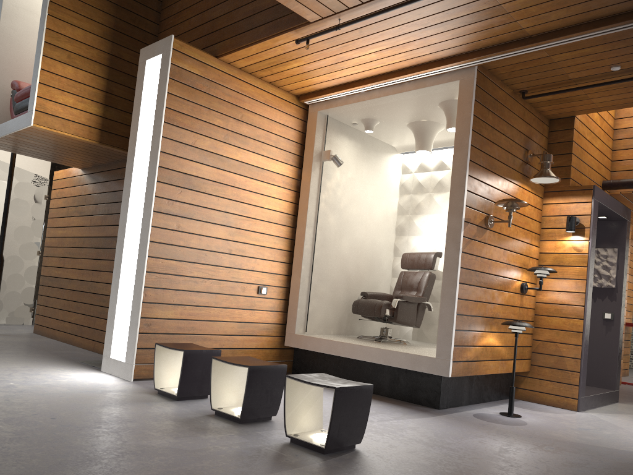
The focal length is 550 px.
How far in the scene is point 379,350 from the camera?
5.12 metres

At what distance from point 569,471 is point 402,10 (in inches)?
132

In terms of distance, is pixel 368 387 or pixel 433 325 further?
pixel 433 325

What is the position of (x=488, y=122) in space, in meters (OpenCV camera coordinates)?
(1.56, -1.30, 4.97)

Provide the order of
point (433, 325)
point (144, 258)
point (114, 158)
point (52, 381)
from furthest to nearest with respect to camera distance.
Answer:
point (433, 325) > point (114, 158) > point (144, 258) > point (52, 381)

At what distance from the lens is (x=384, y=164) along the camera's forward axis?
6.96m

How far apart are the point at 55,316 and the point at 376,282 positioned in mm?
4170

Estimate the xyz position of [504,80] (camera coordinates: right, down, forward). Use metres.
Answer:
(1.75, -1.72, 5.10)

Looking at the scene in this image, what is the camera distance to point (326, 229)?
6201 millimetres

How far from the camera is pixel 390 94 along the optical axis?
5.37 metres

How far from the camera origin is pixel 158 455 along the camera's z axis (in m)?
2.79

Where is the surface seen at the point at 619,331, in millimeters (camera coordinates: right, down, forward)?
(3576, 783, 6470)

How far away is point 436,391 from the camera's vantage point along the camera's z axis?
16.0 ft

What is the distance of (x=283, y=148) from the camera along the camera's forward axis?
5918 mm

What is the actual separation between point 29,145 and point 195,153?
2.25 meters

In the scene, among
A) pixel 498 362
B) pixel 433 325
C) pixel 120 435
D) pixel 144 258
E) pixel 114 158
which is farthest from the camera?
pixel 433 325

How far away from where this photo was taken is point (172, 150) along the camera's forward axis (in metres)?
4.93

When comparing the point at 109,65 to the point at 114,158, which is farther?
the point at 114,158

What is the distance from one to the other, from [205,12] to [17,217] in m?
4.51

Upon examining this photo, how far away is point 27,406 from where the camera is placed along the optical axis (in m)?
3.52

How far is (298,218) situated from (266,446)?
3289 millimetres

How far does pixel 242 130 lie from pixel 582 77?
3.19 metres

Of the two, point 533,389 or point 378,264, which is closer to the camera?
point 533,389
